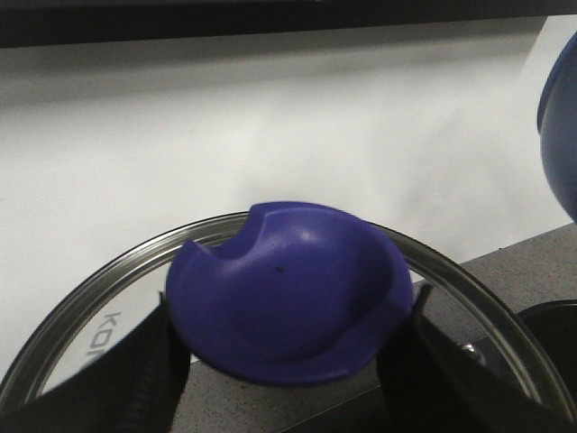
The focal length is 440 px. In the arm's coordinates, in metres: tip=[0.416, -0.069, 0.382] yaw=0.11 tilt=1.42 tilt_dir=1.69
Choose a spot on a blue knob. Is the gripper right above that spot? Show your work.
Blue knob: at (293, 302)
Where the gripper would land: (287, 325)
Error right in the picture ≈ 0.001 m
Error up in the picture ≈ 0.001 m
Picture right, in the arm's axes = (cos(yaw), sin(yaw)) = (cos(0.11), sin(0.11)) = (0.994, 0.110)
Picture up, in the arm's axes = (-sin(yaw), cos(yaw)) = (-0.110, 0.994)
Move = error right × picture right + error up × picture up = 0.001 × (0.994, 0.110) + 0.001 × (-0.110, 0.994) = (0.001, 0.001) m
Goal = tip + move = (0.416, -0.069) + (0.001, 0.001) = (0.417, -0.068) m
Distance to move = √(0.001² + 0.001²) = 0.001 m
Lined up (within 0.02 m)? 0.001 < 0.02, so yes
